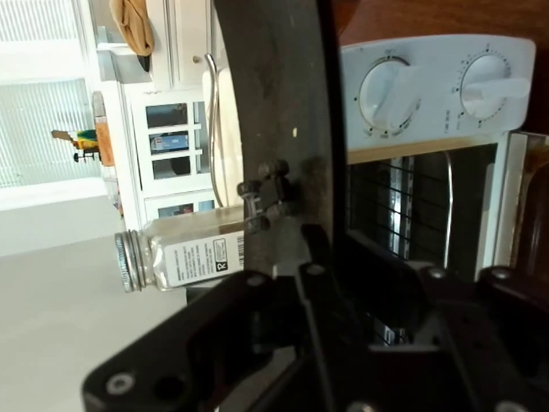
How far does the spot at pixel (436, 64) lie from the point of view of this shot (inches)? approximately 10.6 in
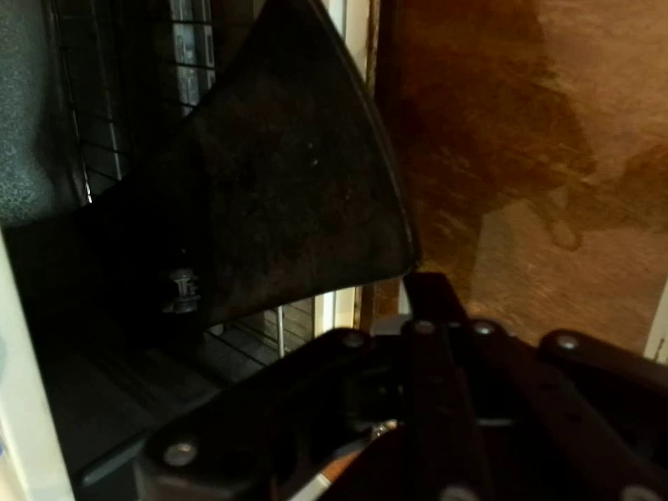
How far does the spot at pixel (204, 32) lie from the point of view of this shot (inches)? approximately 11.5 in
